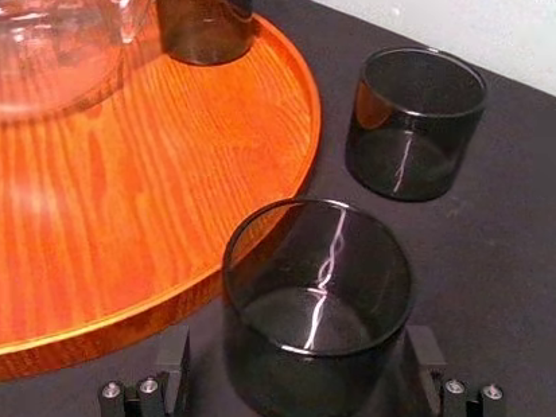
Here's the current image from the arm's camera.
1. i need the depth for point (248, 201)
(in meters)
About 0.276 m.
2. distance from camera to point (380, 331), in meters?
About 0.212 m.
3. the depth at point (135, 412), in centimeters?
About 15.2 cm.
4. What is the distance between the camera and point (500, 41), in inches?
About 15.2 in.
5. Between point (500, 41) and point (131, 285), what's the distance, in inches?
About 12.5 in.
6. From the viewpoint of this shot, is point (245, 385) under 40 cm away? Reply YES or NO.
YES.
